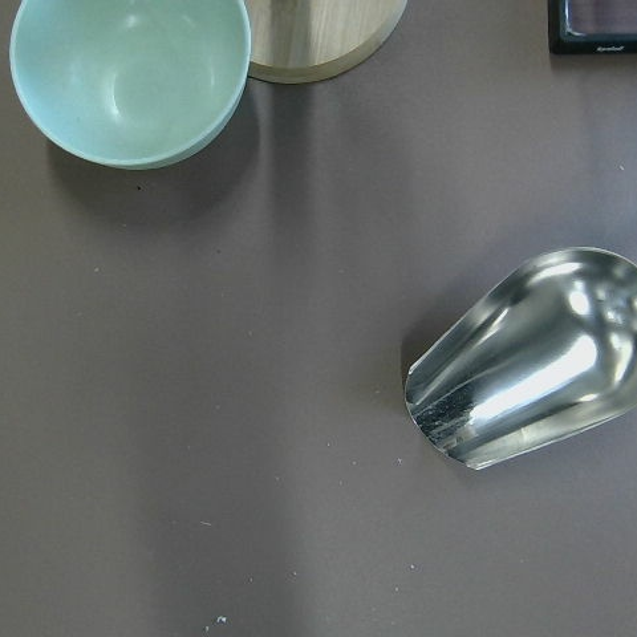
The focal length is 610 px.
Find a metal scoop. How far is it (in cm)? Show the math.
Location: (540, 360)
Edges: (539, 256), (608, 421)
Apparent size = √((608 - 539)² + (421 - 256)²) = 179 px
Actual size ≈ 9.9 cm
Depth = focal length × actual size / apparent size = 610 × 9.9 / 179 = 33.7 cm
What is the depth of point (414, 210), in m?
0.38
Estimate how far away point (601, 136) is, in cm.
38.0
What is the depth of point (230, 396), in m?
0.38
